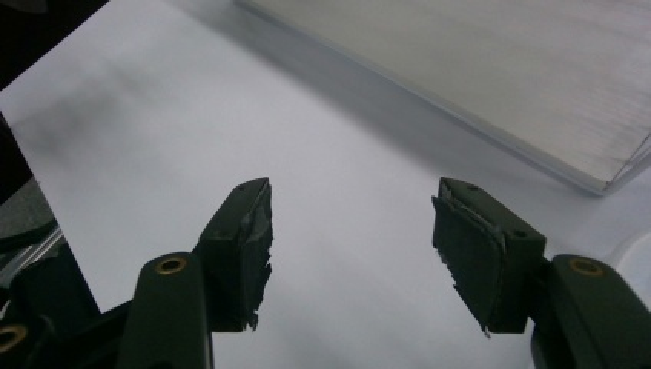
closest between the spot at pixel (166,268) and the spot at pixel (303,116)	The spot at pixel (166,268).
the spot at pixel (115,286) depth (from camera)	26.9 centimeters.
the spot at pixel (278,16) z-depth	32.9 centimeters.
camera proximity the spot at pixel (578,106) vs the spot at pixel (80,152)	The spot at pixel (578,106).
sensor-to-spot at pixel (363,351) distance	20.1 centimeters.
